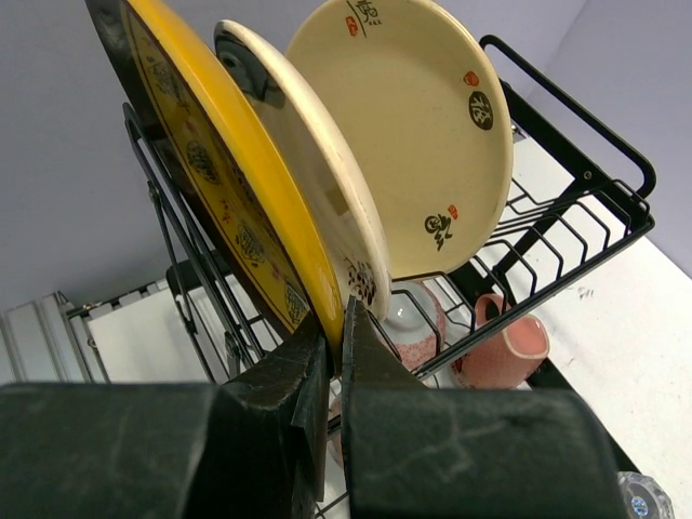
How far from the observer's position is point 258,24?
0.318 meters

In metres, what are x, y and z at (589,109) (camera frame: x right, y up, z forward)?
(0.347, 0.217, 0.620)

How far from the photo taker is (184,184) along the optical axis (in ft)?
0.694

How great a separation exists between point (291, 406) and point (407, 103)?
185mm

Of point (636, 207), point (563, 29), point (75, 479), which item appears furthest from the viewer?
point (563, 29)

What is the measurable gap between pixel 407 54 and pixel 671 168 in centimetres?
54.0

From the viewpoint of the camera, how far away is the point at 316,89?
24.1 centimetres

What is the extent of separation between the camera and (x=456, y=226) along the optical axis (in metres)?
0.221

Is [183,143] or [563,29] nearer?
[183,143]

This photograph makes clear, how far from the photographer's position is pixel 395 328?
38.7cm

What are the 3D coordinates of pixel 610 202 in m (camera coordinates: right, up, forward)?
(0.175, 0.037, 0.288)

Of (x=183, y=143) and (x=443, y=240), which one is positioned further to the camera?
(x=443, y=240)

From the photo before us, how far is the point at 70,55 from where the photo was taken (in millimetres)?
265

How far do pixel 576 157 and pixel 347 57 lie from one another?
183mm

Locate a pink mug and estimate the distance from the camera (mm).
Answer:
[508,346], 357 mm

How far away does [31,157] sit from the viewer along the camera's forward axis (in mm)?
301

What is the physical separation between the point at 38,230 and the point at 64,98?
0.433ft

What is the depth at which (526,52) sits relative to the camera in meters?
0.574

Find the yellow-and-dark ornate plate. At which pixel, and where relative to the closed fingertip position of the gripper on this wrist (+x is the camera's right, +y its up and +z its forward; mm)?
(216, 162), offset (-53, 58, 29)

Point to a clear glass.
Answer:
(643, 497)
